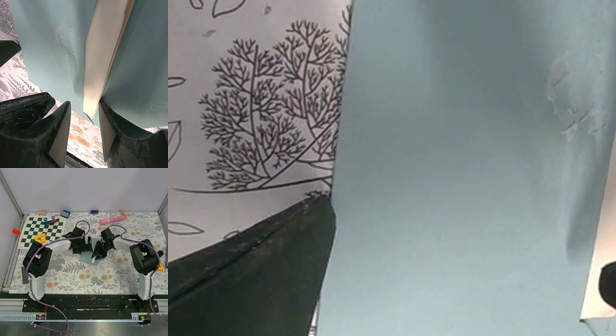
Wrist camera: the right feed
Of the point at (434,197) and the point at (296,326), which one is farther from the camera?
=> the point at (434,197)
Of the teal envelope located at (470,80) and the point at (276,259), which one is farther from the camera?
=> the teal envelope located at (470,80)
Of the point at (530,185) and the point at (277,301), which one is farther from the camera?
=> the point at (530,185)
